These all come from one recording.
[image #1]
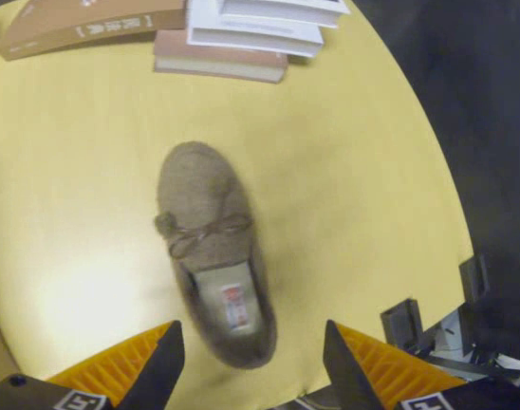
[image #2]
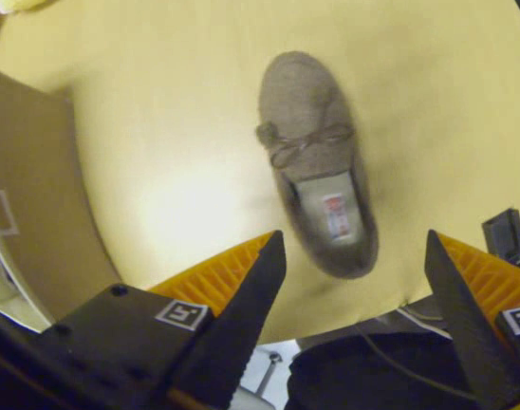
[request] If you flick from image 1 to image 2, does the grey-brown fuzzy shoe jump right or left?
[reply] right
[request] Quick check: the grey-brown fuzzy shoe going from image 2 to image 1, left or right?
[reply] left
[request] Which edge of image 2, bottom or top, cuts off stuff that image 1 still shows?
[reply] top
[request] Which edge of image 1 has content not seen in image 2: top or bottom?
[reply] top
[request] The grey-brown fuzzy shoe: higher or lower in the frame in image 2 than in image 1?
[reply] higher
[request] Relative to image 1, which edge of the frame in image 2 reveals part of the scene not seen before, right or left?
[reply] left
